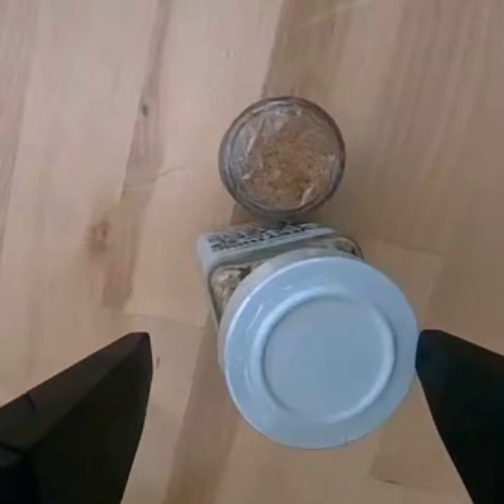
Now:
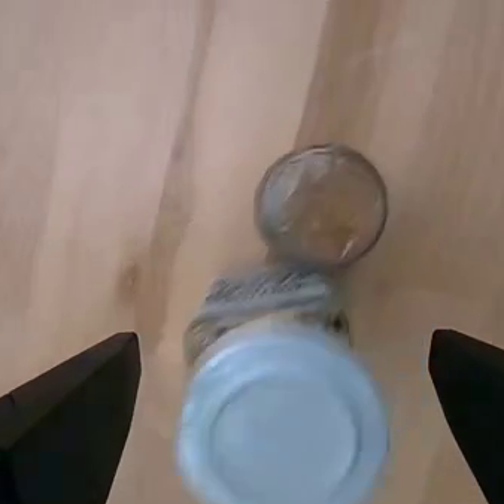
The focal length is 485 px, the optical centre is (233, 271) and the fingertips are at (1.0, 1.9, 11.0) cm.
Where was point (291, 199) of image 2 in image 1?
[253, 149]
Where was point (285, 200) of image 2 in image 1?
[247, 151]
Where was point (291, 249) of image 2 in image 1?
[255, 201]
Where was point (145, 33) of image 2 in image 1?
out of view
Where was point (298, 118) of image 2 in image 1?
[264, 72]
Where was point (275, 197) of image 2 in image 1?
[238, 149]
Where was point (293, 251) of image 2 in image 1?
[257, 202]
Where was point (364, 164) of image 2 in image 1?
[323, 116]
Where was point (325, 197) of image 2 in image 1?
[285, 148]
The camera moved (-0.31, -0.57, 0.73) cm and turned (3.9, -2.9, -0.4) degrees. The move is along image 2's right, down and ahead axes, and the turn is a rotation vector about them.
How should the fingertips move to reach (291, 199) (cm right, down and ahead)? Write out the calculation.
In image 1: (253, 149)
Lens distortion: small
Corrected for the turn = (253, 149) rotated by (-3.9, 2.9, 0.4) degrees = (278, 183)
Shift in y = 183 - 199 = -16 px
Pixels from centre = 183 - 271 = -88 px
Depth = (focal length × move down - pixels from centre × move ahead) / shift = (485 × (-0.57) - (-88) × 0.73) / (-16) = (-276.45 - (-64.24)) / (-16) = -212.21 / (-16) = 13.3 cm
Right of the camera = (x - centre x) × depth / focal length = (291 - 233) × 13.3 / 485 = 1.6 cm
Down from the camera = (y - centre y) × depth / focal length = (199 - 271) × 13.3 / 485 = -2.0 cm
Offset = (right, down, depth) - fingertips = (1.6, -2.0, 13.3) - (1.0, 1.9, 11.0) = (0.6, -3.9, 2.3) cm
Is that point where the fingertips would close? no
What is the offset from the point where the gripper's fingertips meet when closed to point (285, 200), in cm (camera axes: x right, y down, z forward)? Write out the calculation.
In image 1: (247, 151)
Lens distortion: small
Corrected for the turn = (247, 151) rotated by (-3.9, 2.9, 0.4) degrees = (272, 185)
Shift in y = 185 - 200 = -15 px
Pixels from centre = 185 - 271 = -86 px
Depth = (focal length × move down - pixels from centre × move ahead) / shift = (485 × (-0.57) - (-86) × 0.73) / (-15) = (-276.45 - (-62.78)) / (-15) = -213.67 / (-15) = 14.2 cm
Right of the camera = (x - centre x) × depth / focal length = (285 - 233) × 14.2 / 485 = 1.5 cm
Down from the camera = (y - centre y) × depth / focal length = (200 - 271) × 14.2 / 485 = -2.1 cm
Offset = (right, down, depth) - fingertips = (1.5, -2.1, 14.2) - (1.0, 1.9, 11.0) = (0.5, -4.0, 3.2) cm
Is that point where the fingertips would close? no
